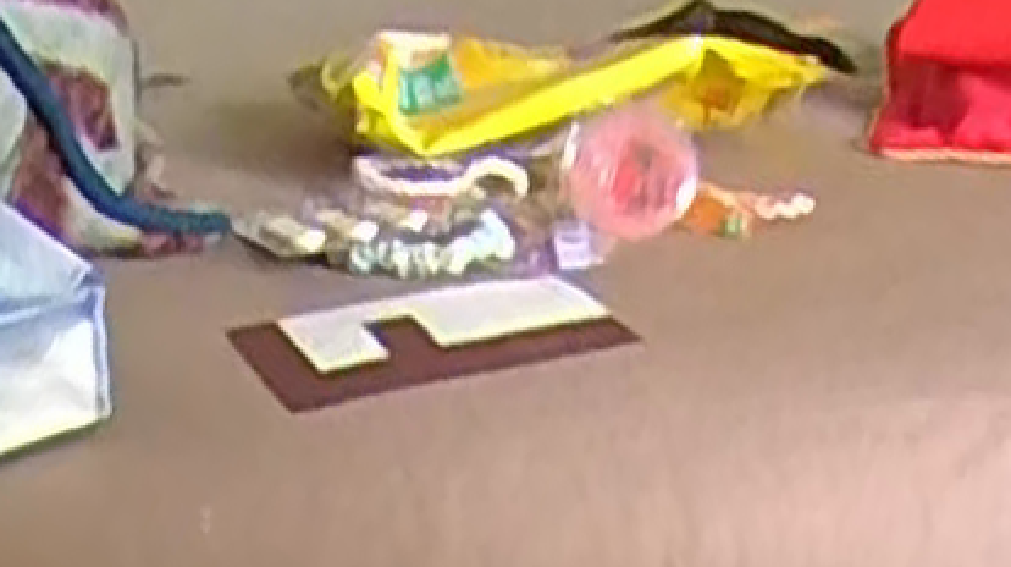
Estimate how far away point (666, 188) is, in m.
0.60
